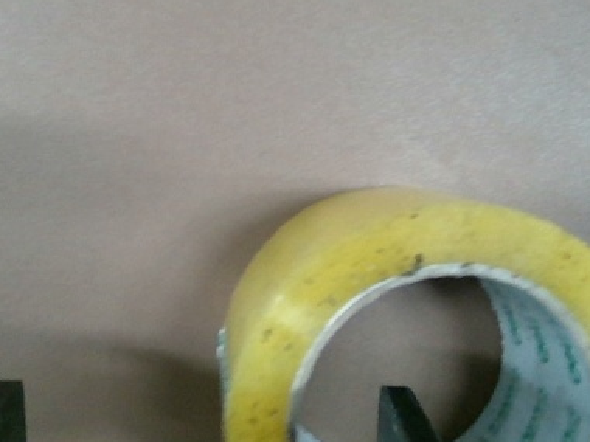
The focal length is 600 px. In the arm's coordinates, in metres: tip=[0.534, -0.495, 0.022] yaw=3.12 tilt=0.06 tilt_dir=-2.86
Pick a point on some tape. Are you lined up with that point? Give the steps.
Tape: at (572, 417)
Where the gripper would land: (203, 383)
Error right in the image ≈ 0.094 m
Error up in the image ≈ 0.003 m
Image right, in the arm's axes = (cos(yaw), sin(yaw)) = (cos(3.12), sin(3.12)) = (-1.000, 0.022)
Image up, in the arm's axes = (-sin(yaw), cos(yaw)) = (-0.022, -1.000)
Move = error right × image right + error up × image up = 0.094 × (-1.000, 0.022) + 0.003 × (-0.022, -1.000) = (-0.094, -0.001) m
Target = tip + move = (0.534, -0.495) + (-0.094, -0.001) = (0.440, -0.496) m
Distance to move = √((-0.094)² + (-0.001)²) = 0.094 m
Lined up (within 0.02 m)? 0.094 ≥ 0.02, so no
